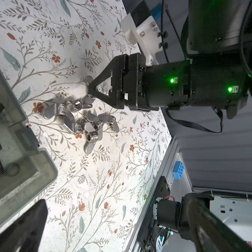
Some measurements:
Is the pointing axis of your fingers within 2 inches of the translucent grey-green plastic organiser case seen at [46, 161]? No
